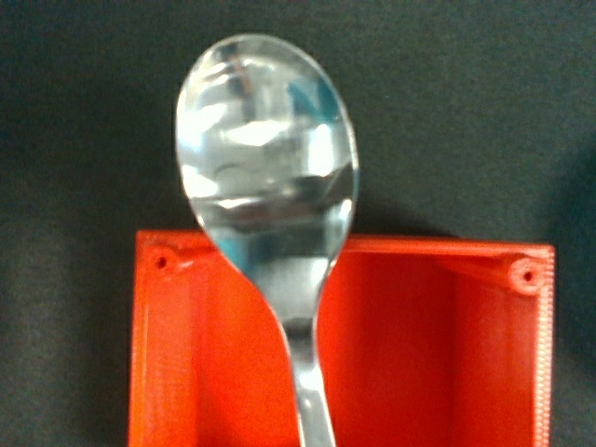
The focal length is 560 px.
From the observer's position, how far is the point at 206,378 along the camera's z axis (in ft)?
0.706

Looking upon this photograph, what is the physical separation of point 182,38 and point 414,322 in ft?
0.460

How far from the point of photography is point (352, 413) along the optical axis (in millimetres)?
215

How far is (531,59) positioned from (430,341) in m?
0.113

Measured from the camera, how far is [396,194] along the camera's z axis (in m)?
0.216

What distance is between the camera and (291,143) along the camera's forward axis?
0.114 metres

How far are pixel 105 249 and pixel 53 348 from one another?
43 mm

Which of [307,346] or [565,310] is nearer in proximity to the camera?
[307,346]

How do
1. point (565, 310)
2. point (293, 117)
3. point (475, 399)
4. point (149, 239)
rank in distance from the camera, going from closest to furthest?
1. point (293, 117)
2. point (149, 239)
3. point (475, 399)
4. point (565, 310)

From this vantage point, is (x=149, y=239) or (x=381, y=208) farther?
(x=381, y=208)

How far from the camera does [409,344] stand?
21.4 cm

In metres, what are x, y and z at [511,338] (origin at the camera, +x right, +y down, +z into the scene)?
(0.057, 0.031, 0.154)

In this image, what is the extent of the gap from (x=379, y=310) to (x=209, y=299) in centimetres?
6.5

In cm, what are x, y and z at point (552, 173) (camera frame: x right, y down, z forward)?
(9.6, -1.9, 21.5)

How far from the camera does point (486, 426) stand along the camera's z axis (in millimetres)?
177

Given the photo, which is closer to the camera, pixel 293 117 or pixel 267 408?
pixel 293 117

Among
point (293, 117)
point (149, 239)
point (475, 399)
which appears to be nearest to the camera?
point (293, 117)

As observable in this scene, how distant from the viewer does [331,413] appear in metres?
0.215

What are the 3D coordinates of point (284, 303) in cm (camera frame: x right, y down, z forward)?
(-0.3, 1.8, 13.1)

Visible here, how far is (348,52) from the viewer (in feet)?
0.712

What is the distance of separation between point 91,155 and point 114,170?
0.010m

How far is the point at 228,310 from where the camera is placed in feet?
0.710
